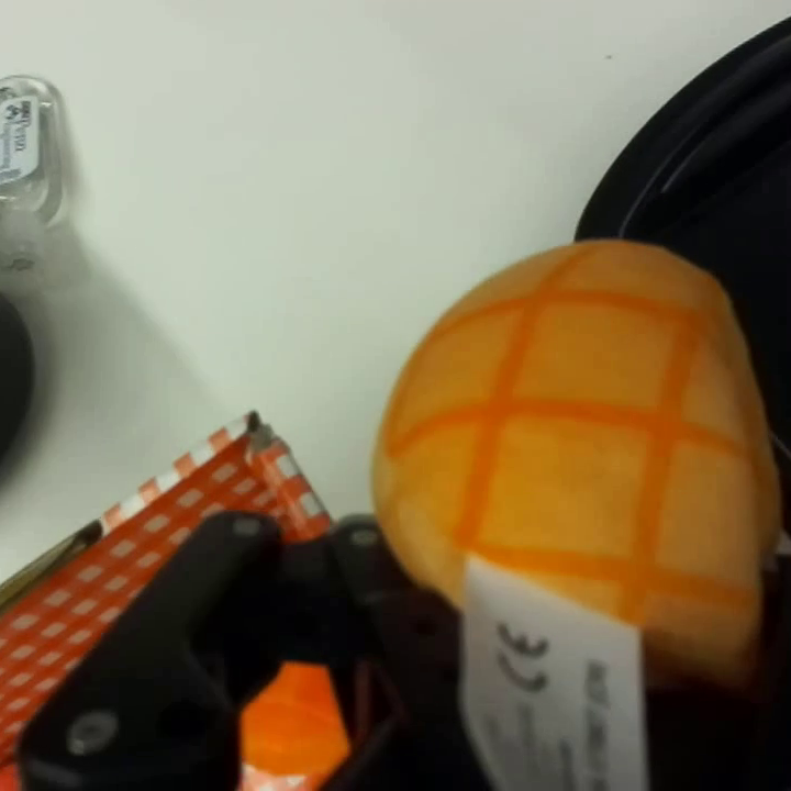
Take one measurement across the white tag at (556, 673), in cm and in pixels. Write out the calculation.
Physical size ≈ 2.0 cm
Edge pixels: (461, 673), (643, 673)
Size in the image = 643 - 461 = 182 px
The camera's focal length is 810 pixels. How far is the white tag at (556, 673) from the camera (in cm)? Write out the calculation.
Depth = focal length × physical size / size in the image = 810 × 2.0 / 182 = 8.9 cm
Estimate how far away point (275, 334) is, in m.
0.309
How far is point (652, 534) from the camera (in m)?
0.097
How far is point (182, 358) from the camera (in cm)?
31.8
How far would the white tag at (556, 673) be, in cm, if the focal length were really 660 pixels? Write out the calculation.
Depth = focal length × physical size / size in the image = 660 × 2.0 / 182 = 7.3 cm
